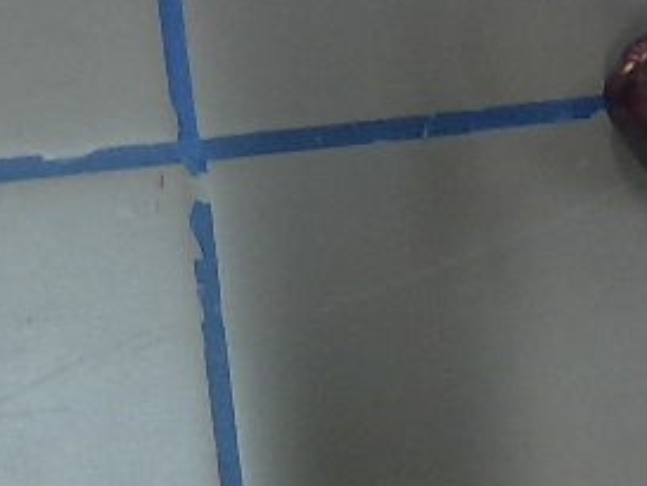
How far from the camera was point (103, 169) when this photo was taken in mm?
473

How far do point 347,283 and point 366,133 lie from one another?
0.07 m

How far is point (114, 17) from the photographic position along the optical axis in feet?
1.54

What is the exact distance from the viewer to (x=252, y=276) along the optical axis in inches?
18.92

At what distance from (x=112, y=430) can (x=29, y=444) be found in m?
0.04

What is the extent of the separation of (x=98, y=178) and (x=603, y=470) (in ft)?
0.85

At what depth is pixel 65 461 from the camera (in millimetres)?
482

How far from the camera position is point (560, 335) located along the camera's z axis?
49.1cm

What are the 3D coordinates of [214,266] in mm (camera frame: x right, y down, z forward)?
(-47, 10, 479)

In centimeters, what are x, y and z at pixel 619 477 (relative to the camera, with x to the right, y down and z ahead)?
(13.5, 10.7, 49.7)

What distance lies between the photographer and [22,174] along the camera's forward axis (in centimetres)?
47.1

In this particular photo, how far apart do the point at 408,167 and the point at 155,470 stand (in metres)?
0.17

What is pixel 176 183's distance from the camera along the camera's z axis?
1.560 ft

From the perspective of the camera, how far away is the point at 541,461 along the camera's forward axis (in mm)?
495

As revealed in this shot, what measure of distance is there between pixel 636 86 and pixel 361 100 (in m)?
0.12

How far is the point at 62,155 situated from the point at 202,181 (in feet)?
0.20

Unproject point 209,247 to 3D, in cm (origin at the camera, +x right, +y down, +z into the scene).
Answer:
(-4.9, 0.2, 47.8)

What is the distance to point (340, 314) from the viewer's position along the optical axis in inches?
19.06
